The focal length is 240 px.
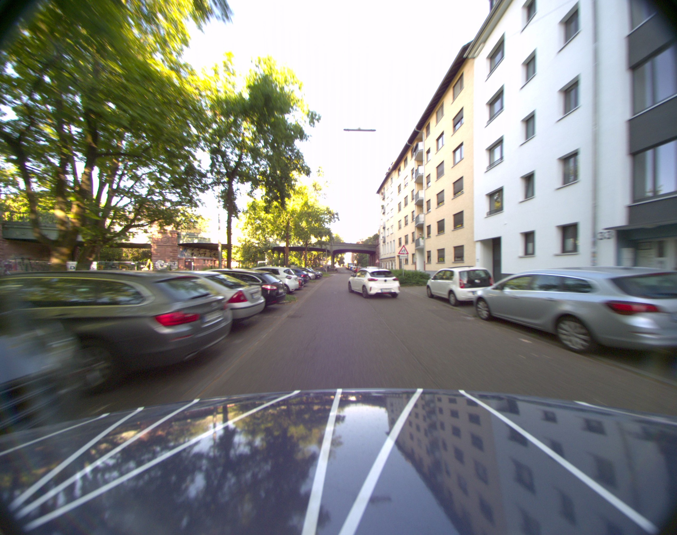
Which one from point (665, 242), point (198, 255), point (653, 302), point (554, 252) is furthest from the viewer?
point (198, 255)

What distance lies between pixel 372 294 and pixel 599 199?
29.9 feet

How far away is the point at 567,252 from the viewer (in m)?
10.5

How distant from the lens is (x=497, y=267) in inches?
645

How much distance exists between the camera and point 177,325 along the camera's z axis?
312cm

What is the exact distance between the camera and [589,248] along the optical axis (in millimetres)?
9175

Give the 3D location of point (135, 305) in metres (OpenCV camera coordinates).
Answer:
(-2.57, 0.44, 2.99)

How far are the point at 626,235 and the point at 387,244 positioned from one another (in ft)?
121

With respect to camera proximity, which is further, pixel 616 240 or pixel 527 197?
pixel 527 197

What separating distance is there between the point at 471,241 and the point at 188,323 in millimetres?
18748

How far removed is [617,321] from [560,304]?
34.8 inches

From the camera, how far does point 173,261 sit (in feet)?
107

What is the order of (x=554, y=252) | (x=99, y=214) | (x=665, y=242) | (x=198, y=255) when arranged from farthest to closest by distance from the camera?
(x=198, y=255)
(x=99, y=214)
(x=554, y=252)
(x=665, y=242)

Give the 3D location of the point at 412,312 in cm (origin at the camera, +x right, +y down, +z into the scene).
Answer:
(259, 153, 855)

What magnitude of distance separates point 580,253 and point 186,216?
75.8ft

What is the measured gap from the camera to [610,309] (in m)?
3.72

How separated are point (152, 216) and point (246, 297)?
1532 cm

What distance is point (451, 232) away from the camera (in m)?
20.5

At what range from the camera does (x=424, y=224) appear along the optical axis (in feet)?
87.4

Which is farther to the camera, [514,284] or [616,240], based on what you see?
[616,240]

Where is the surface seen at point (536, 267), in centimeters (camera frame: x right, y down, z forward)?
(964, -11, 1168)

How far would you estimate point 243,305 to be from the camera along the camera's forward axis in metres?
5.51

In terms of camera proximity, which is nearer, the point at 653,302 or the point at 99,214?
the point at 653,302
